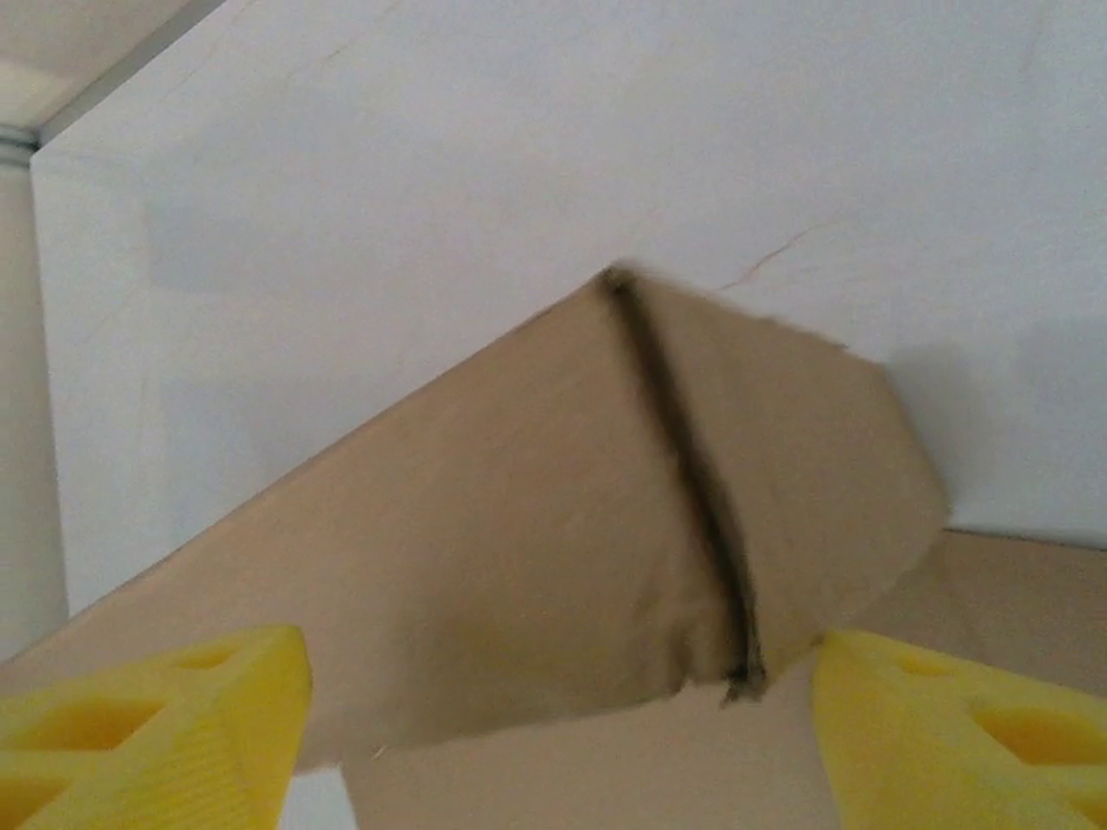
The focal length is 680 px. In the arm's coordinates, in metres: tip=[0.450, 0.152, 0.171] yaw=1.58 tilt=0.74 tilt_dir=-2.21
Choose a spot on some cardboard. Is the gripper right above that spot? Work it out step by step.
Cardboard: pixel (632, 505)
Spot straight below the gripper: (568, 653)
Error right in the picture: about 0.008 m
Error up in the picture: about 0.022 m
Picture right, in the arm's axes = (cos(yaw), sin(yaw)) = (cos(1.58), sin(1.58)) = (-0.009, 1.000)
Picture up, in the arm's axes = (-sin(yaw), cos(yaw)) = (-1.000, -0.009)
Move = error right * picture right + error up * picture up = 0.008 * (-0.009, 1.000) + 0.022 * (-1.000, -0.009) = (-0.022, 0.008) m
Target = tip + move = (0.450, 0.152) + (-0.022, 0.008) = (0.428, 0.160) m
Distance to move = sqrt((-0.022)^2 + 0.008^2) = 0.023 m
Lined up (within 0.02 m)? 0.023 >= 0.02, so no
